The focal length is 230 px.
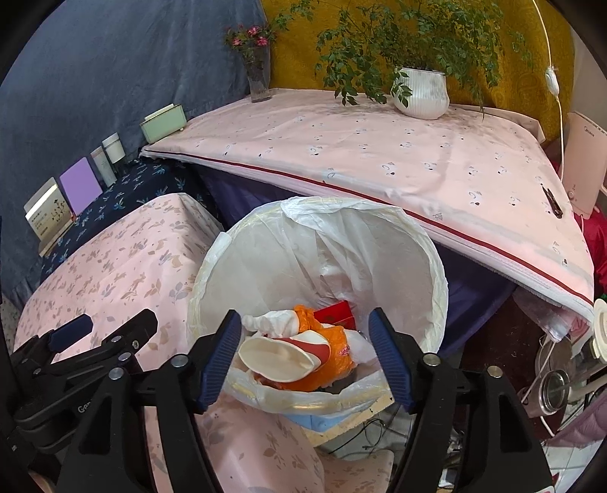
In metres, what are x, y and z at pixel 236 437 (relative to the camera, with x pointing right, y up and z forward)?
(-0.053, -0.141, 0.135)

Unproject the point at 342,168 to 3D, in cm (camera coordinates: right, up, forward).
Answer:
(5.0, 11.8, 30.3)

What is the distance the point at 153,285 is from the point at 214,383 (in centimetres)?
24.0

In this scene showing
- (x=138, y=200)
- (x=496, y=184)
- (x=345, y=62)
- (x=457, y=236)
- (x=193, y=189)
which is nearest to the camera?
(x=457, y=236)

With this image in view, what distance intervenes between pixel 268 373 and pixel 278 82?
4.129 feet

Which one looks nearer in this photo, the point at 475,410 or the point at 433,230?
the point at 475,410

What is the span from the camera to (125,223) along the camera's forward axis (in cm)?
39.0

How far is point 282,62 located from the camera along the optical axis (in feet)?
2.762

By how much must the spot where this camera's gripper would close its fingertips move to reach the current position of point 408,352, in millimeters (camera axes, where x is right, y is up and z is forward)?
(39, -1, -50)

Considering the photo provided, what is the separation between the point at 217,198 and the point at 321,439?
837 millimetres

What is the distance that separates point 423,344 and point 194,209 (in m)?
0.477

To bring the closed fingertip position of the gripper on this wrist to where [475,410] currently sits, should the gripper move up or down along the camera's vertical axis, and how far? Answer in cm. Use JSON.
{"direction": "down", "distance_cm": 1.8}

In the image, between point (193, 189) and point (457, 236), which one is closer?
point (457, 236)

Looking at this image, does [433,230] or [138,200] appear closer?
[433,230]

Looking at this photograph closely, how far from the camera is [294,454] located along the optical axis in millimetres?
176

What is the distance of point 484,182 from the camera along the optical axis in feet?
0.839

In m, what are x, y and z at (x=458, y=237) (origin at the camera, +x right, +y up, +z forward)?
(0.164, 0.019, 0.213)

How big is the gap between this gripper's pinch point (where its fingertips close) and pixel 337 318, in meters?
0.298

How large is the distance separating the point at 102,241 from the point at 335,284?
0.488 metres

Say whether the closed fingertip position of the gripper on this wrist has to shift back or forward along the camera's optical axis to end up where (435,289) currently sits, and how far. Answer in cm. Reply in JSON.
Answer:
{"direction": "forward", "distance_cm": 4.9}

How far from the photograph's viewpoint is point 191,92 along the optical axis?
0.821 m

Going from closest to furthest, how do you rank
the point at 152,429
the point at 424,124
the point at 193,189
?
1. the point at 152,429
2. the point at 424,124
3. the point at 193,189

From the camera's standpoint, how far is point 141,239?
0.328 metres

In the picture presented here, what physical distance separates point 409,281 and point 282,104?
0.776m

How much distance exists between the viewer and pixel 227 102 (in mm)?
994

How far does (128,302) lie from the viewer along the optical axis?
0.792 ft

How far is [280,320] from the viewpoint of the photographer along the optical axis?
0.319 metres
